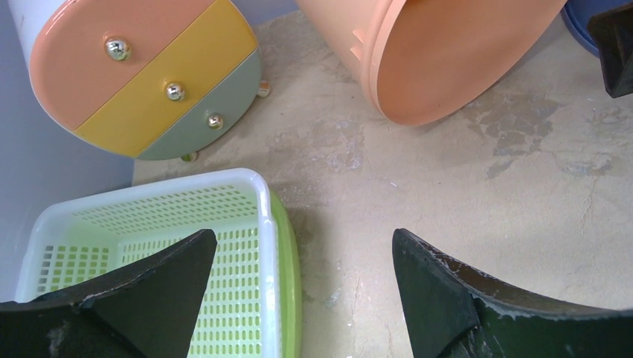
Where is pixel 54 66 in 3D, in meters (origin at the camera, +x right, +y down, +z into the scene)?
(-0.243, -0.105, 0.290)

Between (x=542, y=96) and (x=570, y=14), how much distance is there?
0.105 m

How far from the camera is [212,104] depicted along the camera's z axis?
16.59 inches

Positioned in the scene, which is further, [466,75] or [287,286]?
[466,75]

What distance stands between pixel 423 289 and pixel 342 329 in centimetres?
29.9

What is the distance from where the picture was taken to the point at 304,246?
413mm

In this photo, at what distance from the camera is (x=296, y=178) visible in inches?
17.42

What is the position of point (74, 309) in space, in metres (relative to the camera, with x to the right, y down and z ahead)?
(-0.048, 0.025, 0.062)

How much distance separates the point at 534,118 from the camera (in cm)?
36.7

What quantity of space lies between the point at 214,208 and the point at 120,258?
0.692 ft

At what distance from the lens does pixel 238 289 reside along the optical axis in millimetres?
417

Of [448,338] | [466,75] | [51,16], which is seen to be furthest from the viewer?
[466,75]

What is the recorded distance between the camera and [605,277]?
30.9 centimetres

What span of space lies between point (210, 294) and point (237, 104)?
0.263 m

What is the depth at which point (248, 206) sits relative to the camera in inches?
15.67

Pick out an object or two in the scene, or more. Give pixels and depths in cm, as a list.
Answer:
- small drawer chest [142,74]: 33.9 cm
- green basket [150,224]: 44.1 cm

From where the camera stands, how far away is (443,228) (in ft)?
1.203

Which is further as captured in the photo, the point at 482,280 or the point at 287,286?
the point at 287,286
